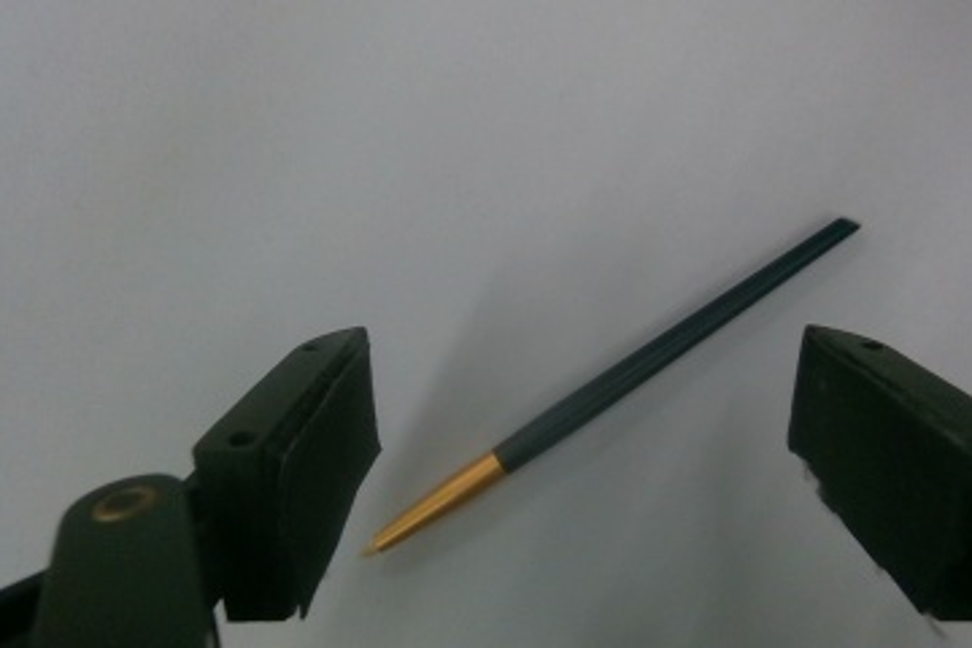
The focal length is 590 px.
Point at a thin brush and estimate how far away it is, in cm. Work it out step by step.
Location: (627, 376)
Opposite edges: (368, 548), (855, 223)
Span in pixels = √((855 - 368)² + (548 - 223)²) = 585 px
True span ≈ 15.0 cm
Depth = focal length · true span / span in pixels = 590 · 15.0 / 585 = 15.1 cm
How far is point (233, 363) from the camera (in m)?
0.15
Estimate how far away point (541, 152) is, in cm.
15.3
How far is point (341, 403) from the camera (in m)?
0.08
